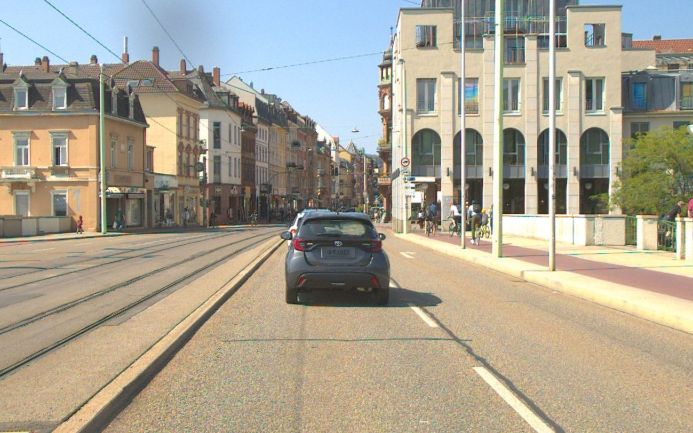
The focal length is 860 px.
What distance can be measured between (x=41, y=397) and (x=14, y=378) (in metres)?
0.97

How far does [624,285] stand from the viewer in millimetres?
16114

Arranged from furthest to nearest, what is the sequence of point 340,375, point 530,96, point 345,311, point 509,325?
point 530,96
point 345,311
point 509,325
point 340,375

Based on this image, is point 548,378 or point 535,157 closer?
point 548,378

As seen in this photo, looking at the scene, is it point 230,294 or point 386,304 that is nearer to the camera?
point 386,304

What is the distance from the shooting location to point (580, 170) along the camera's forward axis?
59.2 metres

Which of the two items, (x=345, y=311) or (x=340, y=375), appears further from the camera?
(x=345, y=311)

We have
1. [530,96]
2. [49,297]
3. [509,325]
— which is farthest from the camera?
[530,96]

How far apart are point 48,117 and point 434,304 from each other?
52226mm

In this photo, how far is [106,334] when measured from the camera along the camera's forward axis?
10169mm

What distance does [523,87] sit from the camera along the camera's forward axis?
58877mm

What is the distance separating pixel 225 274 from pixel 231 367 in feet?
37.3

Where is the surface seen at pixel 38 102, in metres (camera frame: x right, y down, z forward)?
(-22.04, -7.78, 61.11)

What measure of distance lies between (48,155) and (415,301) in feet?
169

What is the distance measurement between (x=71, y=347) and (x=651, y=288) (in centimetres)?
1040

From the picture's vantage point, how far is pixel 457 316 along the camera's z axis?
42.3ft

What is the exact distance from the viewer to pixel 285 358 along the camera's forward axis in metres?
8.98

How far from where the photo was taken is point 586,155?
194 ft

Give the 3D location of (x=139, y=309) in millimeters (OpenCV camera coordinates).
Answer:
(-3090, 1319, 12800)

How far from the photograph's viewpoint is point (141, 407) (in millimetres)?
6745

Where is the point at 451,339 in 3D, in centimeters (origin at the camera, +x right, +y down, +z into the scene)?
(126, 142, 1046)

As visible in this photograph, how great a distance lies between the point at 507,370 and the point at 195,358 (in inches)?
126

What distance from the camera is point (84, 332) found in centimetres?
1042
